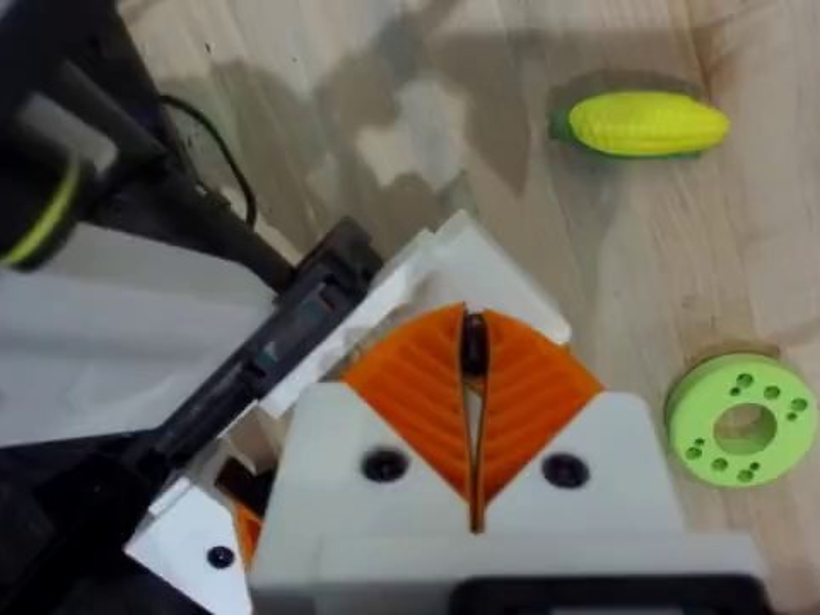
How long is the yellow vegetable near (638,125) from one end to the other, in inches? ~3.6 in.
